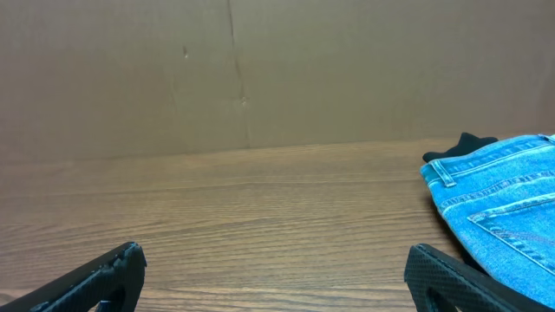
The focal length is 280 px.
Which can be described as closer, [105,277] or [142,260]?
[105,277]

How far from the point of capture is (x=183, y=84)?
0.585 metres

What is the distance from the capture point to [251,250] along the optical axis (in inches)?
13.91

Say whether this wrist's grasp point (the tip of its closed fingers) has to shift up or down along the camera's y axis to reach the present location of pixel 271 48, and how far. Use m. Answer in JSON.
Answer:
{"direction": "up", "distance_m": 0.242}

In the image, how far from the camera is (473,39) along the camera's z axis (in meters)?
0.519

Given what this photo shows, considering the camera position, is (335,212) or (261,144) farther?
(261,144)

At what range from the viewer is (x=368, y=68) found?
1.809 ft

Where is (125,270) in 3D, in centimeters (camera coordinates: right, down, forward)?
(-4.5, 3.5, 8.4)

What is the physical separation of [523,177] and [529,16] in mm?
355

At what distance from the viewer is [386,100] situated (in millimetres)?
577

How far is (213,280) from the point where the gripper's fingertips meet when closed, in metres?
0.257

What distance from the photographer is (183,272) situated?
33.2 cm

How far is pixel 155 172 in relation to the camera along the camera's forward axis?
57.8 cm

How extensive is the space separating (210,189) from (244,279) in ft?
0.711

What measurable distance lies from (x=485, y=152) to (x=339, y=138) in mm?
283

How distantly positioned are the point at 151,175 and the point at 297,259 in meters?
0.376

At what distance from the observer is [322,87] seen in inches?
22.57

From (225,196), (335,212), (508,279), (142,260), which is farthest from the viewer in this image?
(225,196)

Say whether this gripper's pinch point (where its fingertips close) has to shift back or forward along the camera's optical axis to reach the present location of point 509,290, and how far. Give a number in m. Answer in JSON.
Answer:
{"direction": "back", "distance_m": 0.033}

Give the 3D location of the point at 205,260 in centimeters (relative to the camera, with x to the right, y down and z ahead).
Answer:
(-8.5, 13.0, 34.6)

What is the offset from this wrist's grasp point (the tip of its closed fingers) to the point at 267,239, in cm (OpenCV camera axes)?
(-1.0, 7.6, 27.4)

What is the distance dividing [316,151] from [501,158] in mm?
313

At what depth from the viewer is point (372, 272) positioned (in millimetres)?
305

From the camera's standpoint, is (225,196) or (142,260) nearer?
(142,260)

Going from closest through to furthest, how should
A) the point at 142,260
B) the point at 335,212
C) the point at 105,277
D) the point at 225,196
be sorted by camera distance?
the point at 105,277
the point at 142,260
the point at 335,212
the point at 225,196

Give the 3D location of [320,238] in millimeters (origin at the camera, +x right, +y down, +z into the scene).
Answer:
(58, 108, 360)

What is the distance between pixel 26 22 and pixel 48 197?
0.344m
